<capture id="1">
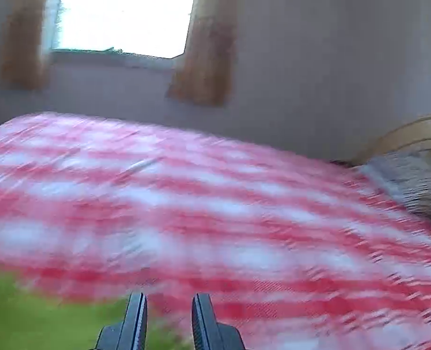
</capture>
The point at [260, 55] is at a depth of 6.5 feet.
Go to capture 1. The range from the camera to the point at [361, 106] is 6.3 feet.
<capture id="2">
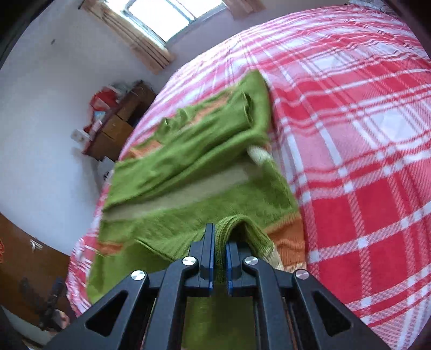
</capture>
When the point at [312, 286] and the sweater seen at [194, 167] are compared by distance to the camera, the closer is the point at [312, 286].
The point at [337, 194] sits 0.3 feet from the camera.
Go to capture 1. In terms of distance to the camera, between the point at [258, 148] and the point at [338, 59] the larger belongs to the point at [338, 59].
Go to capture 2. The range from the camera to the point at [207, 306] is 0.4 feet.
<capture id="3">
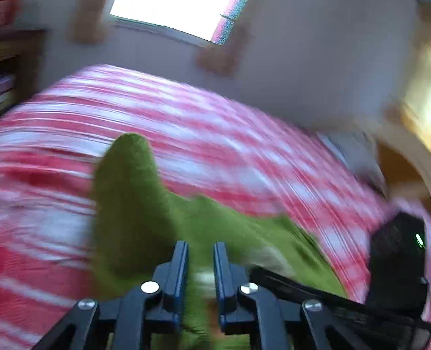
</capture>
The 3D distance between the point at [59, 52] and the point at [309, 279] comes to 7.7 feet.
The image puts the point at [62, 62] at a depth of 4.6 feet.
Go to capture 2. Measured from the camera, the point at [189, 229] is 0.5 feet away.
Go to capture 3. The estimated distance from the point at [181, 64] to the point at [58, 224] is 6.5 feet.
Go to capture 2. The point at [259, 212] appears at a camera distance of 0.4 feet.
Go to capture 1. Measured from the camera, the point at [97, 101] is 6.2 feet away.
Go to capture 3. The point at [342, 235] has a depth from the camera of 1.4 feet.
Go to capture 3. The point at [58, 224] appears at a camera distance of 0.6 feet.
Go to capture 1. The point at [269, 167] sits 3.2 feet from the camera.
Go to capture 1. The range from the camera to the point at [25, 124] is 3.0 feet.
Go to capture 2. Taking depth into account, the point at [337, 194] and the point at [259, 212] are 0.2 feet apart.
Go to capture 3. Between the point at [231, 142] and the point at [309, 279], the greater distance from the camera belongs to the point at [231, 142].
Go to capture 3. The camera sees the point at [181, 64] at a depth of 5.9 feet.
